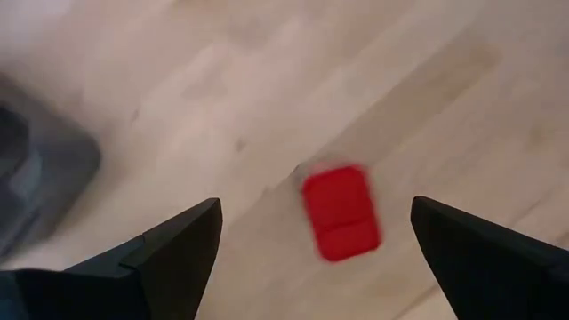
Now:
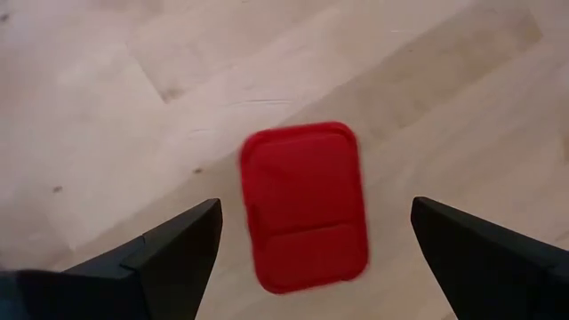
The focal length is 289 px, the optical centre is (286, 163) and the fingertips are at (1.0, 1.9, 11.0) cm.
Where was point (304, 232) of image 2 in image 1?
[342, 227]
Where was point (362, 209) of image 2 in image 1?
[372, 211]
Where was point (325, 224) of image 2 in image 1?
[353, 222]
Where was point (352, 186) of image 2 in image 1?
[364, 200]
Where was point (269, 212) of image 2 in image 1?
[322, 218]
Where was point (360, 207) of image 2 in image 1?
[371, 210]
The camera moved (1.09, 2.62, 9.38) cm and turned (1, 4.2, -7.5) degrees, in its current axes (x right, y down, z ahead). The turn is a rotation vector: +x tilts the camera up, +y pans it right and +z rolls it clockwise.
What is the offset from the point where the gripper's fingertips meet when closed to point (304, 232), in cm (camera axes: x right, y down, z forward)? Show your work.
Match in image 1: (342, 227)
Lens distortion: small
Corrected for the turn = (342, 227) rotated by (-1, -4.2, 7.5) degrees = (311, 237)
Shift in x = 311 - 304 = 7 px, too small to triangulate
Depth by eye ≈ 11.0 cm
Right of the camera = (x - centre x) * depth / focal length = (304 - 286) * 11.0 / 289 = 0.7 cm
Down from the camera = (y - centre y) * depth / focal length = (232 - 163) * 11.0 / 289 = 2.6 cm
Offset = (right, down, depth) - fingertips = (0.7, 2.6, 11.0) - (1.0, 1.9, 11.0) = (-0.3, 0.7, 0.0) cm
Would closing now pinch that exact spot? yes
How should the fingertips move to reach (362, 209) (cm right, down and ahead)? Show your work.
Match in image 1: (372, 211)
Lens distortion: small
Corrected for the turn = (372, 211) rotated by (-1, -4.2, 7.5) degrees = (343, 225)
Shift in x = 343 - 362 = -19 px
Pixels from centre = 343 - 286 = 57 px
Depth = (focal length * move right - pixels from centre * move ahead) / shift = (289 * 1.09 - 57 * 9.38) / (-19) = (315.01 - 534.66) / (-19) = -219.65 / (-19) = 11.6 cm
Right of the camera = (x - centre x) * depth / focal length = (362 - 286) * 11.6 / 289 = 3.1 cm
Down from the camera = (y - centre y) * depth / focal length = (209 - 163) * 11.6 / 289 = 1.8 cm
Offset = (right, down, depth) - fingertips = (3.1, 1.8, 11.6) - (1.0, 1.9, 11.0) = (2.1, -0.1, 0.6) cm
Would closing now pinch that exact spot? maybe
